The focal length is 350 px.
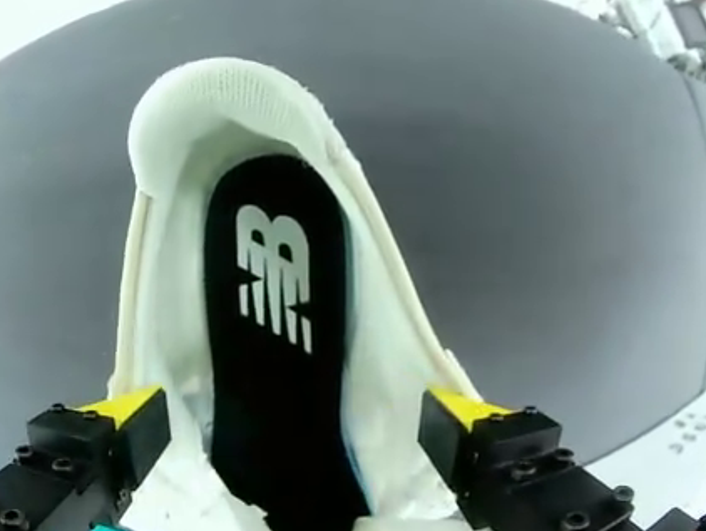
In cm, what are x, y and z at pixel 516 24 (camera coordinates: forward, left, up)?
(18.8, -12.3, 16.7)

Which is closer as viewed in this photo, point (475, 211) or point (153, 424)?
point (153, 424)

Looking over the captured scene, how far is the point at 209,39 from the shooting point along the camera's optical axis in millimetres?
167

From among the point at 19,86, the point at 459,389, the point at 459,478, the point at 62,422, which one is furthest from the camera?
the point at 19,86

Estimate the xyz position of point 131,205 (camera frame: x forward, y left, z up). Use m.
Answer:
(0.167, 0.122, 0.034)

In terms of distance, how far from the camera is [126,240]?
0.167 m

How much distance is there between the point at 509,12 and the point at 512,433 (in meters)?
0.258

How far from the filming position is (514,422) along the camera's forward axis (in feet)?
0.256

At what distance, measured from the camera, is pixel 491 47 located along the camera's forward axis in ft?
0.609

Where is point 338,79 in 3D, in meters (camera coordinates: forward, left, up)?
(0.176, 0.005, 0.102)

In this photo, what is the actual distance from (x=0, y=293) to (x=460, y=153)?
32.1cm

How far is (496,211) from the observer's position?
0.188m

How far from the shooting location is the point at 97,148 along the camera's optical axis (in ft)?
0.533

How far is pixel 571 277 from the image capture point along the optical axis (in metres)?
0.196

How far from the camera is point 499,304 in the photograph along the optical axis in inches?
7.49

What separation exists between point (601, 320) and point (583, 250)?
0.173 ft

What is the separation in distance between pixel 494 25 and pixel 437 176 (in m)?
0.125

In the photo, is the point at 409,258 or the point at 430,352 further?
the point at 409,258

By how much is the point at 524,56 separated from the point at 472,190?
11.1 cm

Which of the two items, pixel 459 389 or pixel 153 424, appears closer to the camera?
pixel 153 424

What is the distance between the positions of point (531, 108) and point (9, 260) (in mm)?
364

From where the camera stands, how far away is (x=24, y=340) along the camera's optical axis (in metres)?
0.160

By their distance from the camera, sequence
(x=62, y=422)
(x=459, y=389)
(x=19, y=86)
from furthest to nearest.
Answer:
(x=19, y=86) → (x=459, y=389) → (x=62, y=422)
